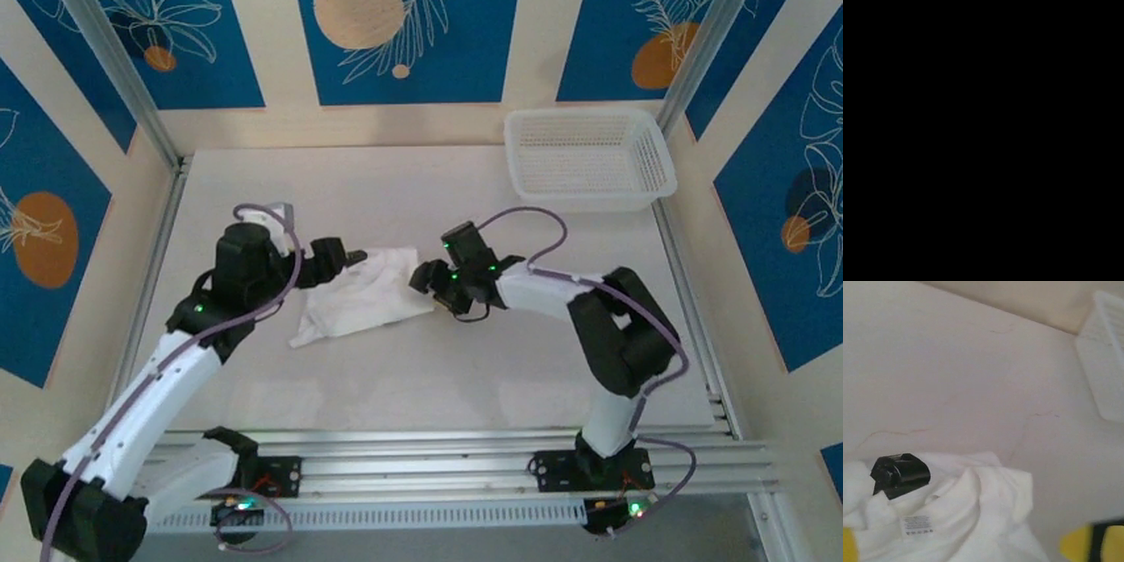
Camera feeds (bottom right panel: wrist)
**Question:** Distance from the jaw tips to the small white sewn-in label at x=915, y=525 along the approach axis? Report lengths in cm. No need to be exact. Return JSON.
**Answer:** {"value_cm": 13}

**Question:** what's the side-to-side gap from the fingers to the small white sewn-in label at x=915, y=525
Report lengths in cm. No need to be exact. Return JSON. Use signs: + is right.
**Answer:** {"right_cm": -5}

